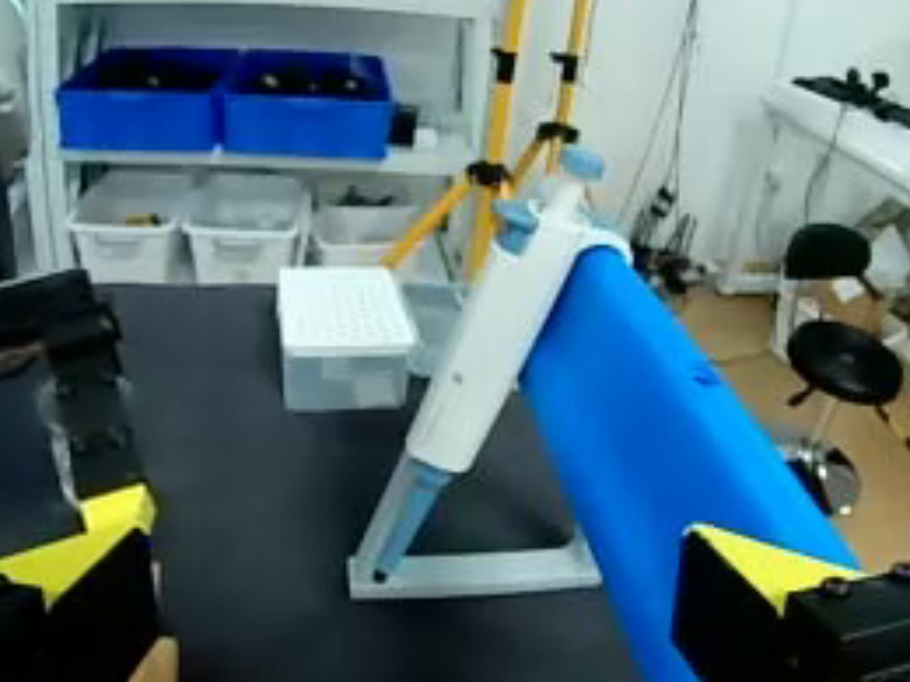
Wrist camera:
Does the white box near x=341, y=337 measure less than 20 cm from side to side? Yes
I'm trying to tell which is farther from the camera, the white box near x=341, y=337 or the blue pipette near x=495, y=334. Tell me briefly. Looks like the white box.
I need the actual distance from the blue pipette near x=495, y=334 to the white box near x=341, y=337, not the on-screen one. Tell me briefly. Just about 30.9 cm.
